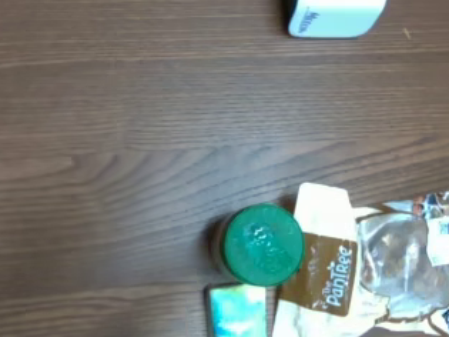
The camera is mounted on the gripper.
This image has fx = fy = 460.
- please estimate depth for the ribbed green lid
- 0.370 meters
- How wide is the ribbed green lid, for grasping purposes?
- 0.064 meters
